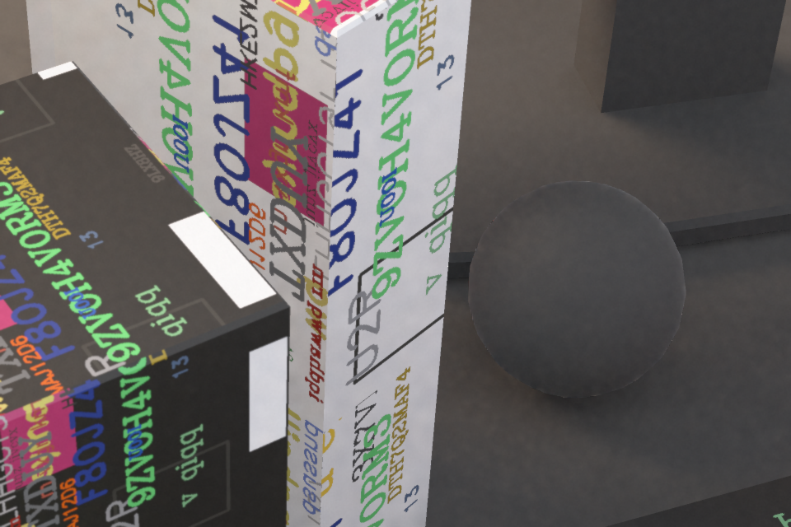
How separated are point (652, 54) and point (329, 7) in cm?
25.5

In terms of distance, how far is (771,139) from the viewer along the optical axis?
2.035 ft

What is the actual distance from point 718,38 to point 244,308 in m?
0.351

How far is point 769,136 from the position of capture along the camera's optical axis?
62.1 centimetres

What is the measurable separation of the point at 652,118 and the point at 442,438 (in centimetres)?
14.3

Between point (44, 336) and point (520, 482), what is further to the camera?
point (520, 482)

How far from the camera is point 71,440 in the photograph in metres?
0.289

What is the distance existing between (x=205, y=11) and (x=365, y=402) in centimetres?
10.0

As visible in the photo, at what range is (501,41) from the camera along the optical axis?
2.136 ft

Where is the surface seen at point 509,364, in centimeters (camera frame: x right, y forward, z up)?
(2.9, 52.9, -2.6)

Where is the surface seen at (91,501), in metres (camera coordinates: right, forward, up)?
(-0.044, 0.300, -0.035)

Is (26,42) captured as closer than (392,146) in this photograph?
No

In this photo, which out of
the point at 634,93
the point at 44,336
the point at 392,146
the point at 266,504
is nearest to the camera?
the point at 44,336

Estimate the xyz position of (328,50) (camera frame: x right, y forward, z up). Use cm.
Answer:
(-1.2, 37.6, 3.9)

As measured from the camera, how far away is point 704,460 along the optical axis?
534 millimetres

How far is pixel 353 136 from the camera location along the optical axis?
39.3cm

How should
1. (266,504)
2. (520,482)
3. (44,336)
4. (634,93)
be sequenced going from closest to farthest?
(44,336)
(266,504)
(520,482)
(634,93)

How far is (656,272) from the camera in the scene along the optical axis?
51.7 centimetres

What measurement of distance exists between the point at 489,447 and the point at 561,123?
0.128 metres

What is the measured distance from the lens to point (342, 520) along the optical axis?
0.469 m

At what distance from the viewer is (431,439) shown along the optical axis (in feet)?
1.592

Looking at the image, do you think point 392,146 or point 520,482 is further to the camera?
point 520,482

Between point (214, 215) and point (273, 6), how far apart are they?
2.48 inches
